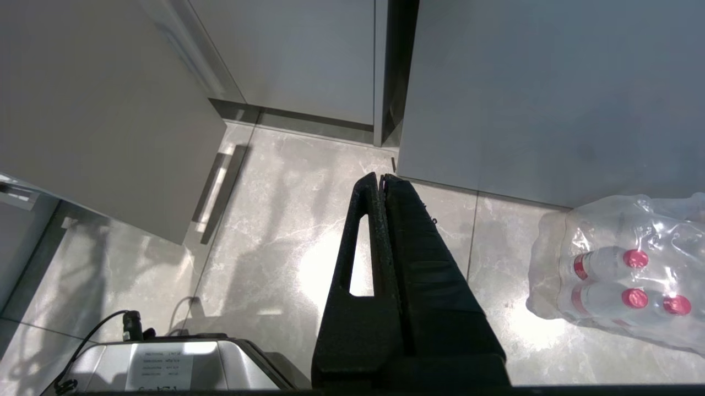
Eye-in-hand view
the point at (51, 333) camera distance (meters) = 0.758
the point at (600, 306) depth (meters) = 0.599
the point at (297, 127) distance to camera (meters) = 0.869
